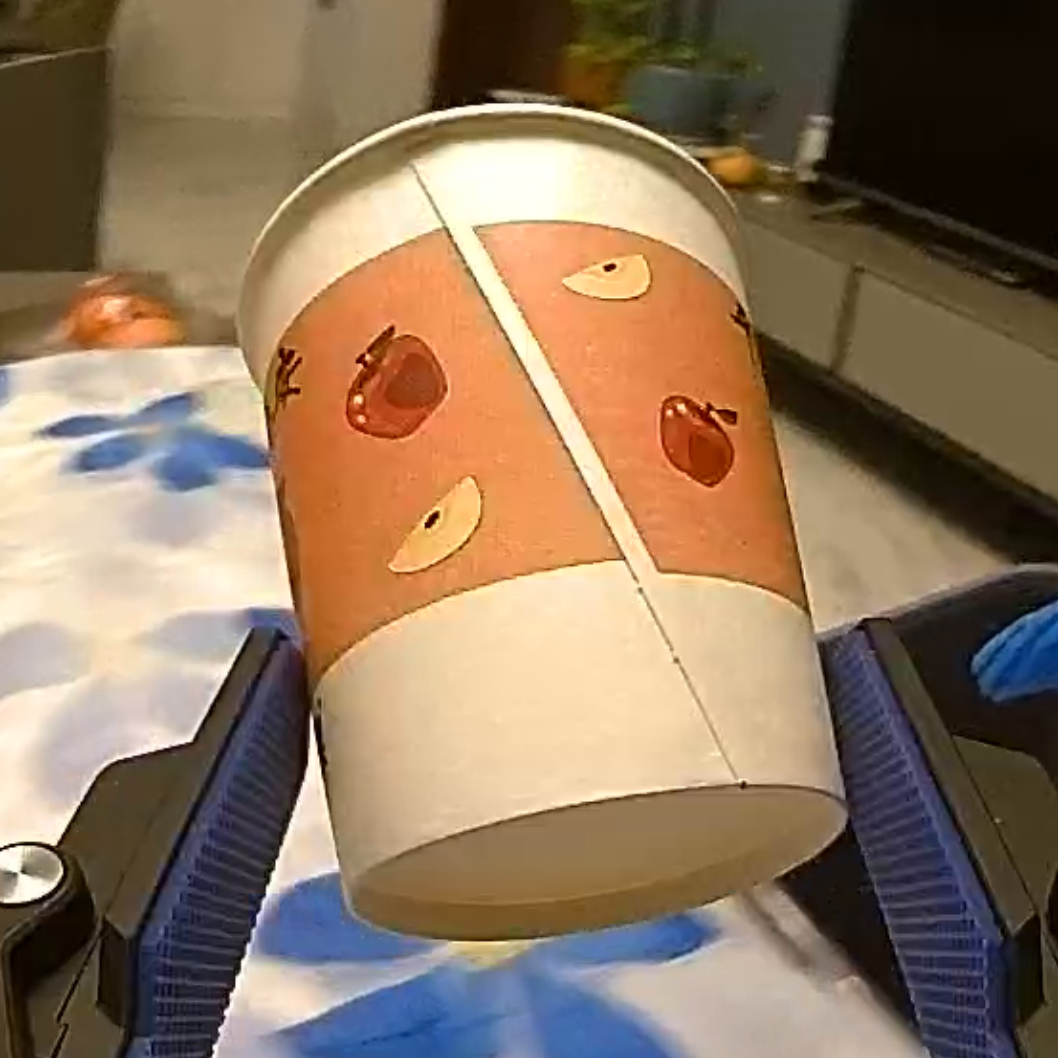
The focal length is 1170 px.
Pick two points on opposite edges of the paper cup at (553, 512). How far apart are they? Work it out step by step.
Physical span ≈ 5.3 cm
Edge pixels: (285, 563), (783, 470)
Span in the image = √((783 − 285)² + (563 − 470)²) = 507 px
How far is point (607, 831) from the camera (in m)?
0.095
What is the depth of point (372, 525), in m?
0.111
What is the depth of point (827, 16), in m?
2.554
